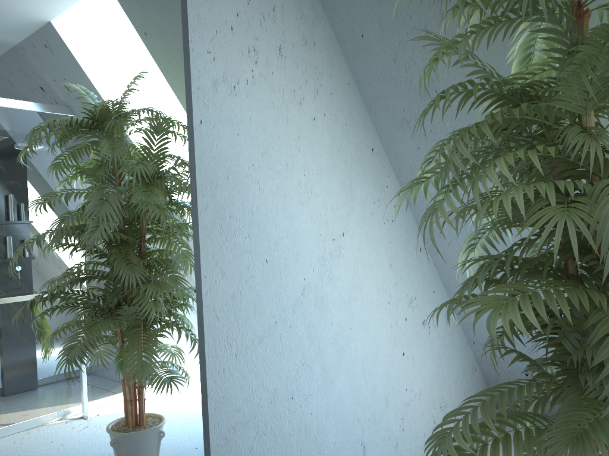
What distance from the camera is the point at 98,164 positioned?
4.68 feet

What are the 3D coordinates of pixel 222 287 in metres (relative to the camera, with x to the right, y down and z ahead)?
(-0.27, 0.19, 1.71)

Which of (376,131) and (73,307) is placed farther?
(376,131)

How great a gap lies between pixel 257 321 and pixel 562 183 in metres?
1.12

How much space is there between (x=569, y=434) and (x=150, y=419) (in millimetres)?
1090

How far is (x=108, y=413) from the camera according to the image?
1419 millimetres

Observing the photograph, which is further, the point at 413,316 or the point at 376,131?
the point at 413,316

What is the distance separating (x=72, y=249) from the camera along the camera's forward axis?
136 centimetres

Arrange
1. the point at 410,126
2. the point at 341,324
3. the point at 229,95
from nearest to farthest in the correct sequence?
1. the point at 229,95
2. the point at 341,324
3. the point at 410,126

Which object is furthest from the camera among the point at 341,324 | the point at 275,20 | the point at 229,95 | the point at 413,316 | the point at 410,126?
the point at 413,316

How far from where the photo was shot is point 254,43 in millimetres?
1865

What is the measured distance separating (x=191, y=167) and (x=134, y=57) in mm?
359

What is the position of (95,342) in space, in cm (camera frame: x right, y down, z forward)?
(-55, 30, 140)

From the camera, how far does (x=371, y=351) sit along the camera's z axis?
91.5 inches

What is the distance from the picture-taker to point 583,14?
3.91ft

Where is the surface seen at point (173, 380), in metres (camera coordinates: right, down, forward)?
(-0.39, 0.46, 1.58)

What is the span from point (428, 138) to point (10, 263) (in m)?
1.70

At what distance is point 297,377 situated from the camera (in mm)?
1958

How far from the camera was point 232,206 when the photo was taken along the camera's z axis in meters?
1.76

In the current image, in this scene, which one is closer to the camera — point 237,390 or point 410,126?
point 237,390

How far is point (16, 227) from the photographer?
1264 mm

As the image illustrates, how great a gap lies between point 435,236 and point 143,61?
66.0 inches

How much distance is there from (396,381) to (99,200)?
64.7 inches
